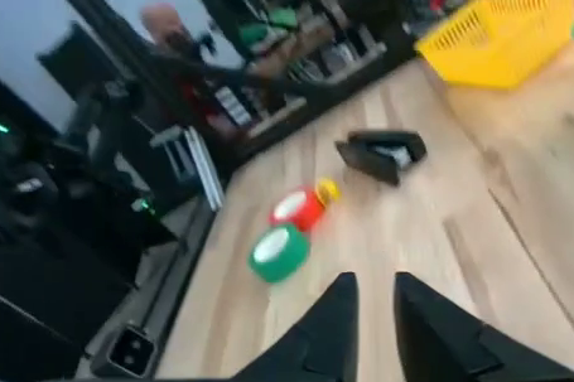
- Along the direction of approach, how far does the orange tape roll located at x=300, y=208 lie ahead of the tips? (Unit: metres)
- 0.324 m.
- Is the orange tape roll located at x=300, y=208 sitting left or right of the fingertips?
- Left.
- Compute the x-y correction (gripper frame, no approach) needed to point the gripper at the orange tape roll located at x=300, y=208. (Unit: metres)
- Left 0.057 m, down 0.081 m.
